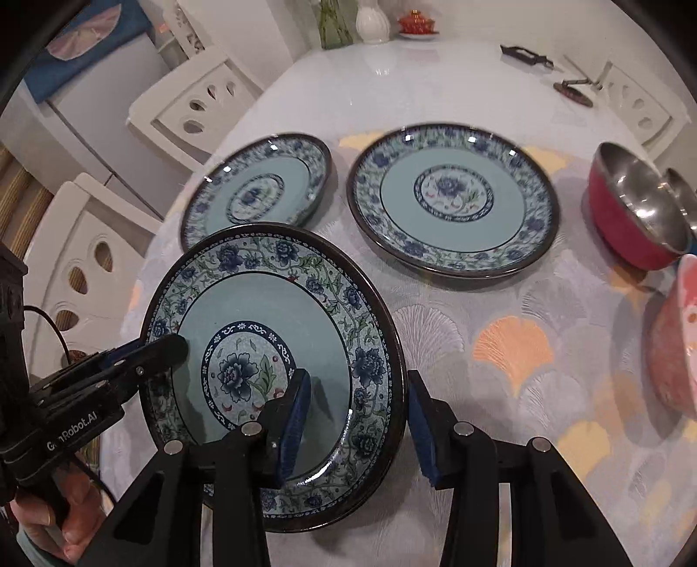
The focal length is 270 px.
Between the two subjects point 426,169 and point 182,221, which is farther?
point 182,221

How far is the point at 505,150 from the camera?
0.611 feet

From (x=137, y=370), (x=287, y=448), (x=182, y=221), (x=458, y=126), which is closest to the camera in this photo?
(x=287, y=448)

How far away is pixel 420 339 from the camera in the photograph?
161 millimetres

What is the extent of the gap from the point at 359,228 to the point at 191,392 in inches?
6.45

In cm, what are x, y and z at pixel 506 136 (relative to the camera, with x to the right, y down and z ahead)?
(17.8, -19.5, 21.9)

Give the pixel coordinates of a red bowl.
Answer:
[627, 218]

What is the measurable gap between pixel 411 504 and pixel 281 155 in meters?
0.32

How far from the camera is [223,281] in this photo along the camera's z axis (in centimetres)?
13.0

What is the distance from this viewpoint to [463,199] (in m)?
0.19

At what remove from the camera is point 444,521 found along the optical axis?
0.12 m

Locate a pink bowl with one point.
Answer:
[680, 336]

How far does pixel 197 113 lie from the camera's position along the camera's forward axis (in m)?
0.38

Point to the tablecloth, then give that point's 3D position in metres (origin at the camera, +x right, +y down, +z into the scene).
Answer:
[501,349], at (0.094, 0.026, 0.146)

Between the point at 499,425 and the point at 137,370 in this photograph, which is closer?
the point at 137,370

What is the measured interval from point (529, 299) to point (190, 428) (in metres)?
0.23

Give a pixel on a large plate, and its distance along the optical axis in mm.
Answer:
(453, 201), 190 mm

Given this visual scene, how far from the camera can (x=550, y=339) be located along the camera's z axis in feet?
0.46

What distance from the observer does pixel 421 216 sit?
192 mm

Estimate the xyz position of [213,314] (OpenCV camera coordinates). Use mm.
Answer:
(-74, 3, 131)

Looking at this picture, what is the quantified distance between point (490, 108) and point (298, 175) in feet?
0.90
